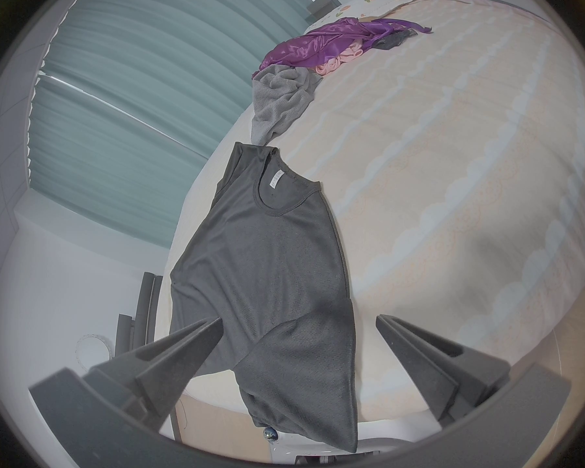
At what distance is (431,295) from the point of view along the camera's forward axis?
0.09 meters

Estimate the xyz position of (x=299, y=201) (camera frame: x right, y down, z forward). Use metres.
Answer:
(0.008, -0.041, 0.210)

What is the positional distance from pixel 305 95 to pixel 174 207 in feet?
6.95

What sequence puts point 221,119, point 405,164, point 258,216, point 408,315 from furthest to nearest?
point 221,119 > point 258,216 > point 405,164 > point 408,315

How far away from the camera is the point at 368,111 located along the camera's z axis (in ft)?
0.60

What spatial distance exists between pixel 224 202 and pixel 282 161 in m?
0.20

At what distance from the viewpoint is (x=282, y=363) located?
0.14m

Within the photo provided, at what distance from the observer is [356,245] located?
14.3cm

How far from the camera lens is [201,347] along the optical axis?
0.07 meters

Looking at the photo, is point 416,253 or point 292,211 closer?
point 416,253

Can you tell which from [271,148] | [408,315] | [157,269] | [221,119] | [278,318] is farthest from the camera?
[157,269]

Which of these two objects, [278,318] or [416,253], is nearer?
[416,253]

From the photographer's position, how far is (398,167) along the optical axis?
13.5cm

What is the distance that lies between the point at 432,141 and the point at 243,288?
28.0 cm

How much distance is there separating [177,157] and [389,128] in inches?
73.01

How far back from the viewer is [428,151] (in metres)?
0.12

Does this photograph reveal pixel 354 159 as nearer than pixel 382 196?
No

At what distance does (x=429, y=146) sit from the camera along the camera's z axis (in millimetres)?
116

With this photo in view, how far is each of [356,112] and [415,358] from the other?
10.72 inches

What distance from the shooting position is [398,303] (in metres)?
0.10

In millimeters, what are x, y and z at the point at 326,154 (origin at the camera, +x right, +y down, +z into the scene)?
(46, -106, 212)

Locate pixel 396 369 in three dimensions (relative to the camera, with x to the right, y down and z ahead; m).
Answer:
(0.072, 0.093, 0.084)

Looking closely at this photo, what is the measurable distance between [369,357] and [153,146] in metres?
2.01
